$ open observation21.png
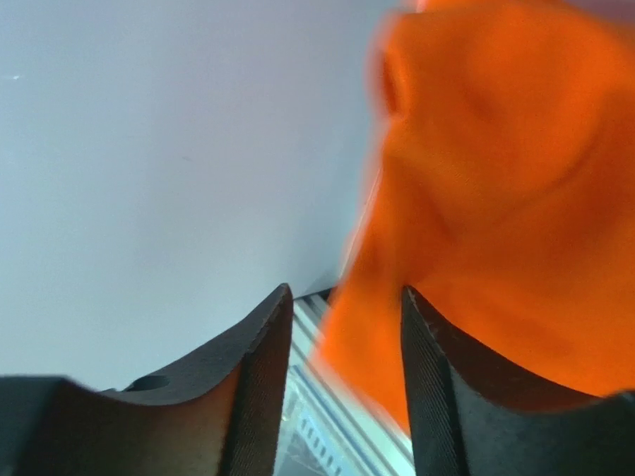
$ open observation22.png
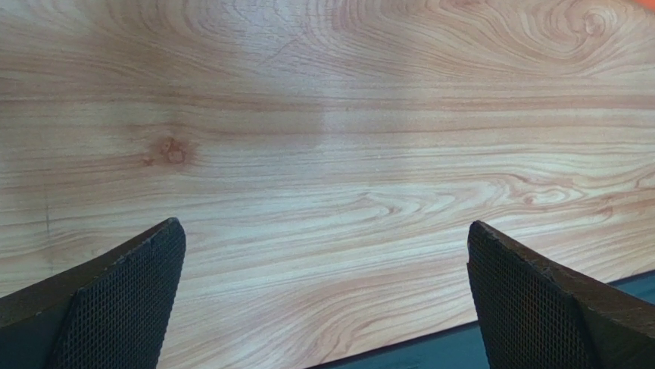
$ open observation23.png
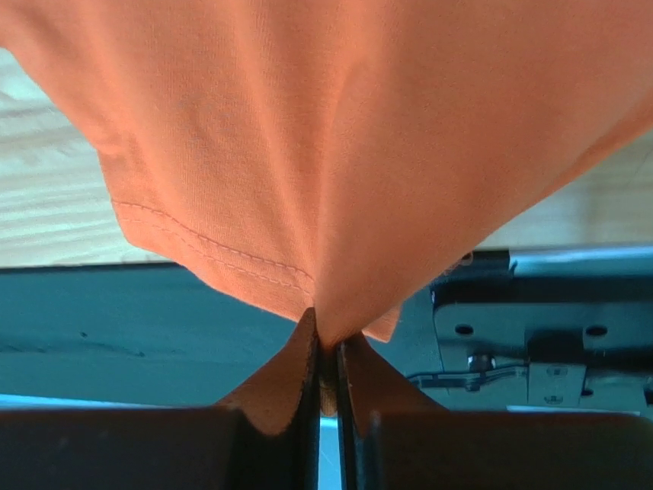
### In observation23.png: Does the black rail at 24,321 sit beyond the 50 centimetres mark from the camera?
No.

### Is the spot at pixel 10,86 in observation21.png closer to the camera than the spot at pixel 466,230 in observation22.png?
Yes.

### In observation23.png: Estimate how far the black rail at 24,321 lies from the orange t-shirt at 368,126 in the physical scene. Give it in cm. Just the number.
22.1

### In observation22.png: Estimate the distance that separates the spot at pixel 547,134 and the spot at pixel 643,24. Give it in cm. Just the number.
7.4

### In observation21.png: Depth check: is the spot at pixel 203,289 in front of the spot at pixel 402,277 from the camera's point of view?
No.

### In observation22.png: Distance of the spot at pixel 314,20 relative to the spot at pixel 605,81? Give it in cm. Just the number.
16.8

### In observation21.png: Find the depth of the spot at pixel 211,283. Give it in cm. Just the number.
37.2

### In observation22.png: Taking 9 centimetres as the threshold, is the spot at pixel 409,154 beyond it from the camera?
Yes.

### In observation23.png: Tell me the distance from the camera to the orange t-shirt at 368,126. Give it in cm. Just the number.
12.1

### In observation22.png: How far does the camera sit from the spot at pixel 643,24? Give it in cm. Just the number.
24.5

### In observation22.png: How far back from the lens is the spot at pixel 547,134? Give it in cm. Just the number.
24.8

